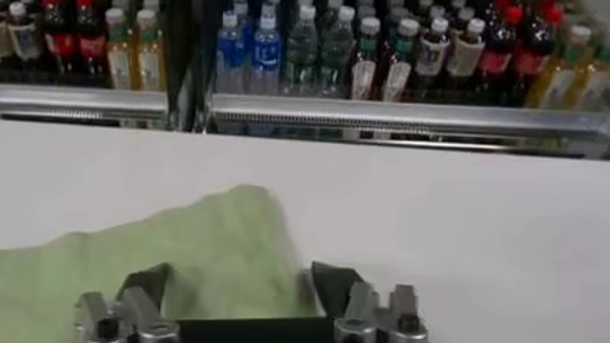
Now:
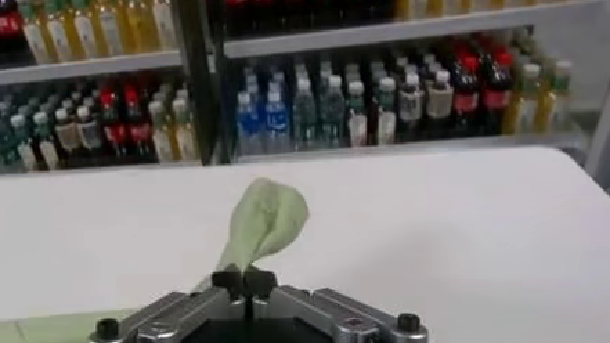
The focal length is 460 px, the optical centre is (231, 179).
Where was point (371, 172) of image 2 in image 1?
[500, 193]
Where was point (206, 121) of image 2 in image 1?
[179, 40]
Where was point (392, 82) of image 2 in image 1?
[414, 25]
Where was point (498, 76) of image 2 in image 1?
[540, 36]
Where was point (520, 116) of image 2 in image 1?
[551, 88]
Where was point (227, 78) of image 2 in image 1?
out of view
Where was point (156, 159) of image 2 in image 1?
[111, 84]
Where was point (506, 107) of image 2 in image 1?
[539, 74]
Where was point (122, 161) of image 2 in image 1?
[66, 80]
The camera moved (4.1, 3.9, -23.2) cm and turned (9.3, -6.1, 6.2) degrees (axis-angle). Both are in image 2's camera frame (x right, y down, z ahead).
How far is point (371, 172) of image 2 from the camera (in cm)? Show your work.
In image 1: (500, 193)
Lens distortion: small
Without the rotation = (500, 193) rotated by (-9.3, 6.1, -6.2) degrees = (579, 238)
Shift in x = 579 - 371 = 208 px
Pixels from centre = 579 - 231 = 348 px
Depth = (focal length * move right - pixels from centre * move ahead) / shift = (460 * 4.1 - 348 * (-23.2)) / 208 = (1886 - (-8073.6)) / 208 = 9959.6 / 208 = 47.9 cm
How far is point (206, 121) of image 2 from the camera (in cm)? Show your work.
In image 1: (179, 40)
Lens distortion: small
Without the rotation = (179, 40) rotated by (-9.3, 6.1, -6.2) degrees = (219, 122)
Shift in x = 219 - 206 = 13 px
Pixels from centre = 219 - 231 = -12 px
Depth = (focal length * move right - pixels from centre * move ahead) / shift = (460 * 4.1 - (-12) * (-23.2)) / 13 = (1886 - 278.4) / 13 = 1607.6 / 13 = 123.7 cm
